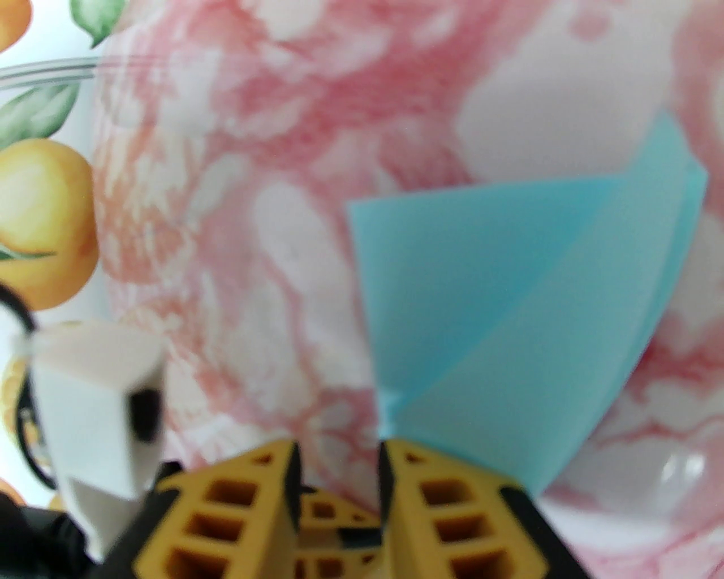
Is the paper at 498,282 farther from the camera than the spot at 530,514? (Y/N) Y
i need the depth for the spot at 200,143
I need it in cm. 16.5
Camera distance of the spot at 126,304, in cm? 36.9
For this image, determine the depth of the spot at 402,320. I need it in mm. 99
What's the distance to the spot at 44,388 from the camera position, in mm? 62
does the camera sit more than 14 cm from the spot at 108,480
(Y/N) N
